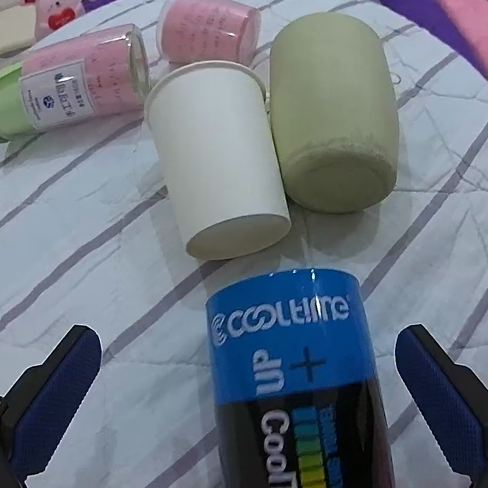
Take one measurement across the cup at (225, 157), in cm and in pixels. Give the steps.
True size ≈ 5.5 cm
Opposite edges: (162, 173), (272, 146)
Apparent size = √((272 − 162)² + (173 − 146)²) = 113 px
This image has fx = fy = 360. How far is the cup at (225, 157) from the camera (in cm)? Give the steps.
Depth = focal length × true size ÷ apparent size = 360 × 5.5 ÷ 113 = 17.5 cm
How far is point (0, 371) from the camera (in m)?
0.159
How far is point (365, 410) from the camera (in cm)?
10.0
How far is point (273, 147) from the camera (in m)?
0.176
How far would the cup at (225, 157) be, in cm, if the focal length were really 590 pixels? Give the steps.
Depth = focal length × true size ÷ apparent size = 590 × 5.5 ÷ 113 = 28.7 cm
